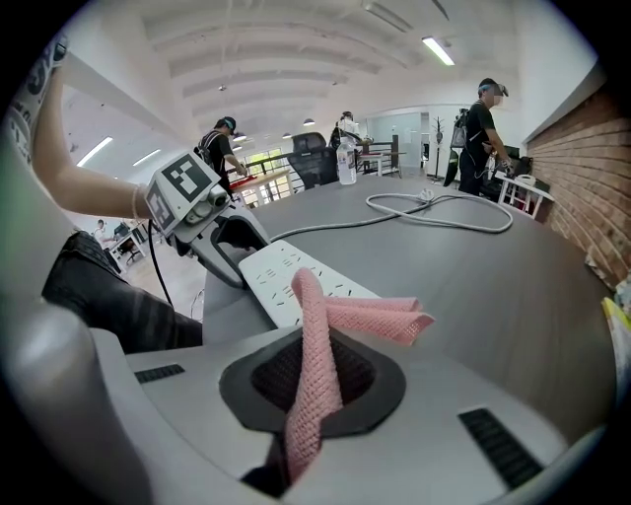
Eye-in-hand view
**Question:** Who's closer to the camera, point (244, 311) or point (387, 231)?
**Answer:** Point (244, 311)

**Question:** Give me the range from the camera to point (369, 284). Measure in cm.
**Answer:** 18.0 centimeters

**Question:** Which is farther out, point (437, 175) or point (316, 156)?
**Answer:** Point (437, 175)

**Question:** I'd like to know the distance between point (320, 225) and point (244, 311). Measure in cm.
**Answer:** 22.8 centimeters

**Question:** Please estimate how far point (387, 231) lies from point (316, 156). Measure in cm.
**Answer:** 131.5 centimeters

